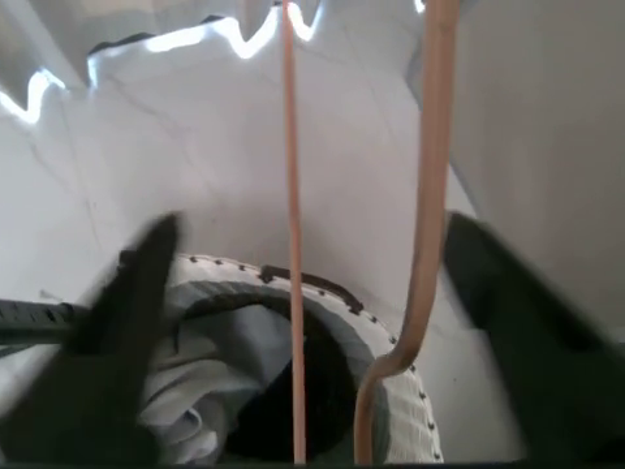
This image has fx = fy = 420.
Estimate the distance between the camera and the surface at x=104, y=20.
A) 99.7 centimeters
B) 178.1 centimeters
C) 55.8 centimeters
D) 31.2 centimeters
A) 99.7 centimeters
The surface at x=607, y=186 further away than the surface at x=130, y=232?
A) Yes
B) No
B) No
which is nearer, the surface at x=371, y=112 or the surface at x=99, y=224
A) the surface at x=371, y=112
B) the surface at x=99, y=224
B) the surface at x=99, y=224
